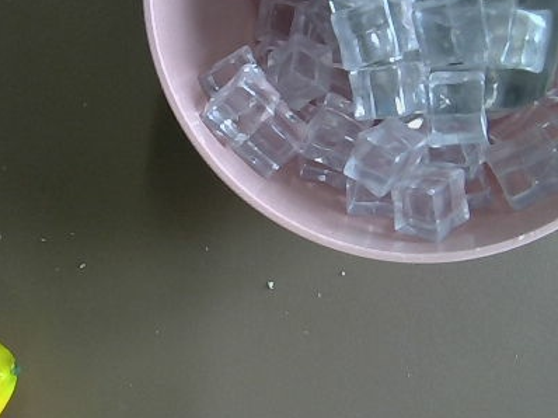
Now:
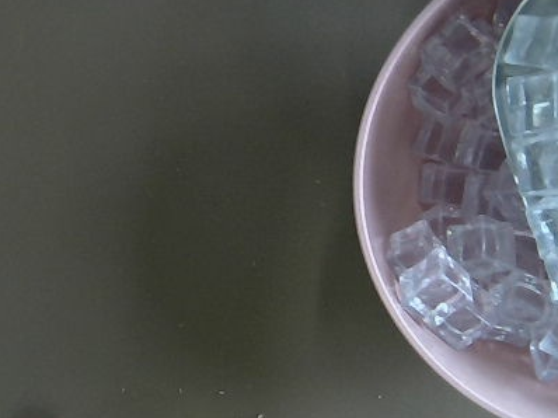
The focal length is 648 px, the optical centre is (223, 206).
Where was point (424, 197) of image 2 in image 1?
[259, 35]
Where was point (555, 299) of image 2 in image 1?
[359, 115]
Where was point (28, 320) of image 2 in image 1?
out of view
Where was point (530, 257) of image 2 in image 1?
[344, 84]
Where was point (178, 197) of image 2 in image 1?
[7, 27]
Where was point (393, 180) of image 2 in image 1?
[219, 3]
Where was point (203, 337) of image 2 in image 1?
[27, 180]
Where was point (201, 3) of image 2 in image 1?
out of view
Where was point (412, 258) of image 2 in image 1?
[223, 76]
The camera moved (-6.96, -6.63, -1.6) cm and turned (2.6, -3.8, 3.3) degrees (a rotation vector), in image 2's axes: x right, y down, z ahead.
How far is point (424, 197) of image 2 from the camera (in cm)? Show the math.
In image 1: (259, 35)
Lens distortion: small
Without the rotation = (259, 35) rotated by (-2.6, 3.8, -3.3) degrees = (293, 62)
Disparity in y = 62 - 197 = -135 px
Pixels from centre = 62 - 206 = -144 px
Depth = (focal length * move down - pixels from centre * move ahead) / disparity = (648 * (-6.63) - (-144) * (-1.6)) / (-135) = (-4296.24 - 230.4) / (-135) = -4526.64 / (-135) = 33.5 cm
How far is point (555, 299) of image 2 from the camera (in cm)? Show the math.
In image 1: (359, 115)
Lens distortion: small
Without the rotation = (359, 115) rotated by (-2.6, 3.8, -3.3) degrees = (399, 135)
Disparity in y = 135 - 299 = -164 px
Pixels from centre = 135 - 206 = -71 px
Depth = (focal length * move down - pixels from centre * move ahead) / disparity = (648 * (-6.63) - (-71) * (-1.6)) / (-164) = (-4296.24 - 113.6) / (-164) = -4409.84 / (-164) = 26.9 cm
